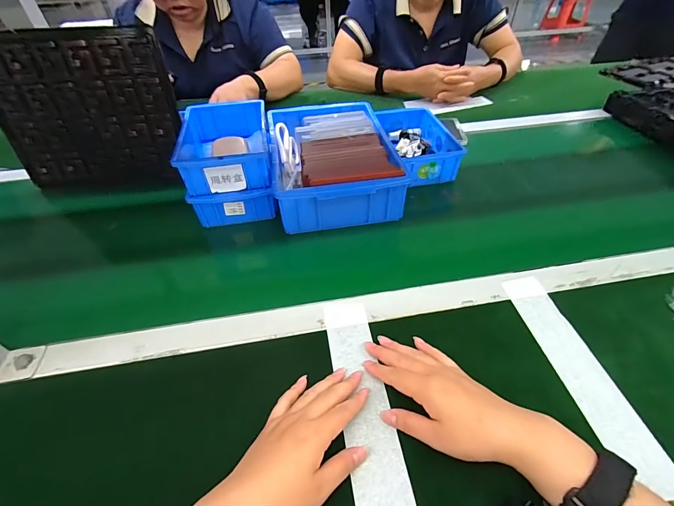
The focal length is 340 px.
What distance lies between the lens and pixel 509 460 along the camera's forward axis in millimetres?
264

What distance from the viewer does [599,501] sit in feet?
0.775

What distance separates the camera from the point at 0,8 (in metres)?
0.495

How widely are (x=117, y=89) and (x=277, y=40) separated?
1.867 ft

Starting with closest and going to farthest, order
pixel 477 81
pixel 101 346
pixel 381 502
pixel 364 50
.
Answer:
pixel 381 502, pixel 101 346, pixel 477 81, pixel 364 50

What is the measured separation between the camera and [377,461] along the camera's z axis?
12.14 inches

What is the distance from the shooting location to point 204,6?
88.7 cm

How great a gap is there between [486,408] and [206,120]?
24.20 inches

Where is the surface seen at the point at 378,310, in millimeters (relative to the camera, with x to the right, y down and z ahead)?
(52, 73, 424)

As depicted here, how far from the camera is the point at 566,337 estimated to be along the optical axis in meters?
0.392

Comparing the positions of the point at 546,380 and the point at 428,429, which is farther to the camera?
the point at 546,380

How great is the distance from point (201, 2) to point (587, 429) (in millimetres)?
1166

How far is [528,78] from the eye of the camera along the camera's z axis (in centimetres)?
93.1

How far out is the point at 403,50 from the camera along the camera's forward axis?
1.020 metres

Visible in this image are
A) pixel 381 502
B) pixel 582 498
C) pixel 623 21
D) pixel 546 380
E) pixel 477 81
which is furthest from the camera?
pixel 623 21

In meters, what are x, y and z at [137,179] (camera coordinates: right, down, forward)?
(-0.390, -0.143, 0.655)

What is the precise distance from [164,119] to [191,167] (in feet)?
0.671

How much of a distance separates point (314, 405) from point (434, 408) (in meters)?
0.108

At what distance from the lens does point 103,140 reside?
60.5cm

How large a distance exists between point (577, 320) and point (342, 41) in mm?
916

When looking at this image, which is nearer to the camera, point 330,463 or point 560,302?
point 330,463

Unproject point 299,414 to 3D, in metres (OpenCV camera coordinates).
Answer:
(-0.034, 0.144, 0.299)

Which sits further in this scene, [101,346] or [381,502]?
[101,346]
